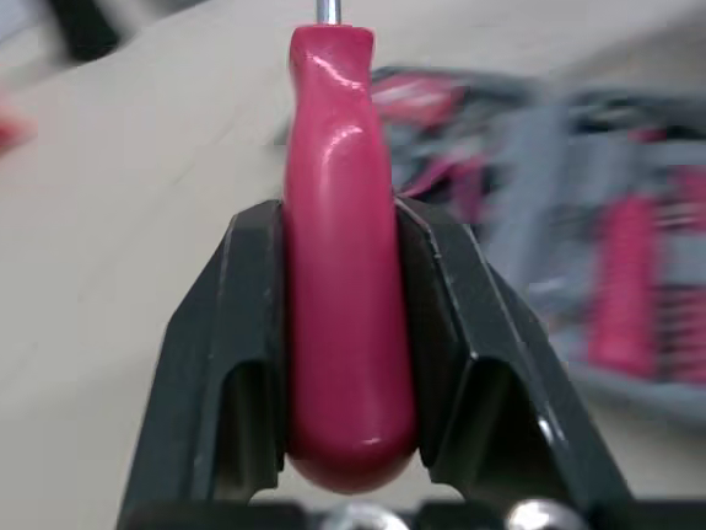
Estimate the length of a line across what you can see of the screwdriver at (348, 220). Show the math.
Physical size ≈ 1.8 cm
Endpoints: (284, 222), (395, 219)
Apparent size = √((395 − 284)² + (222 − 219)²) = 111 px
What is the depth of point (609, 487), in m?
0.057
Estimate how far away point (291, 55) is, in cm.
10.8
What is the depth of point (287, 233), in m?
0.080
